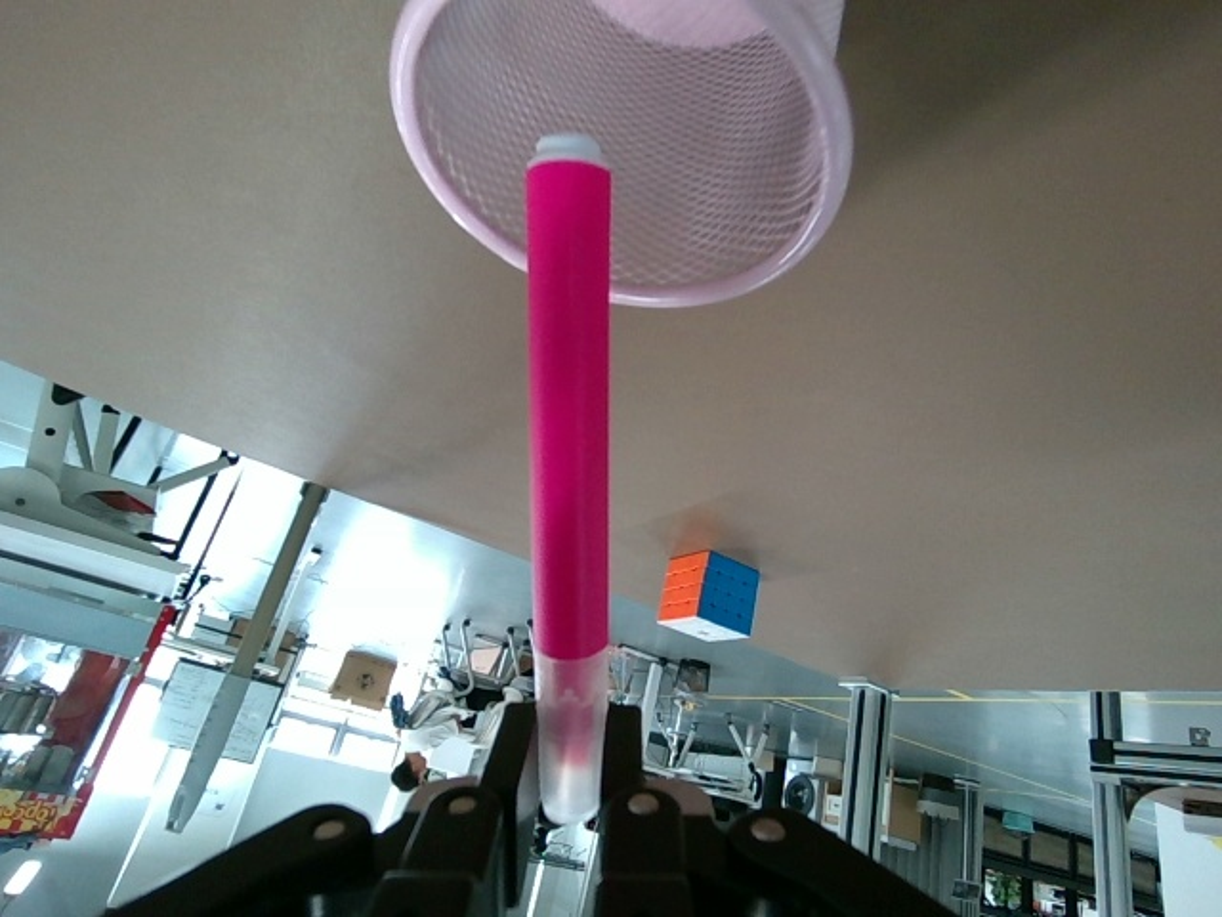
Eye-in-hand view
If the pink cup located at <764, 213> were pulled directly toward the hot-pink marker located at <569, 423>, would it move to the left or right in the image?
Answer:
left
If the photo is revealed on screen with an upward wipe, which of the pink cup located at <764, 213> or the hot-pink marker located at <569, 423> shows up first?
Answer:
the hot-pink marker
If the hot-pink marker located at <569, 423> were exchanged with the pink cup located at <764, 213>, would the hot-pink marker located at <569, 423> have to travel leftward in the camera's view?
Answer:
no
